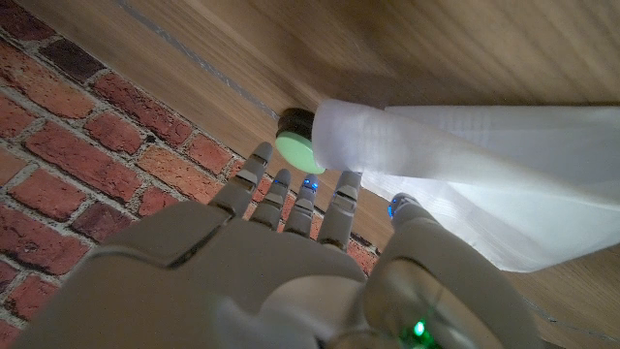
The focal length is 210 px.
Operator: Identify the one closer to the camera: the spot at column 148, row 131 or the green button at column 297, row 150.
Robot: green button at column 297, row 150
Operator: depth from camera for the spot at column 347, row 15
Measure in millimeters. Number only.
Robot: 133
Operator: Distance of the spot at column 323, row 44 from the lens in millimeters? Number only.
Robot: 158
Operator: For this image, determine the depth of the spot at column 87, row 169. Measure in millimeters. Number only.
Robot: 403
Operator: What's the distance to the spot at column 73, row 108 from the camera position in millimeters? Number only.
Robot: 407
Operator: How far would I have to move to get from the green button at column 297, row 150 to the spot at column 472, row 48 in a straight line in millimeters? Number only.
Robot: 171
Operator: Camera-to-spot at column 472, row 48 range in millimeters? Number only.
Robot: 116
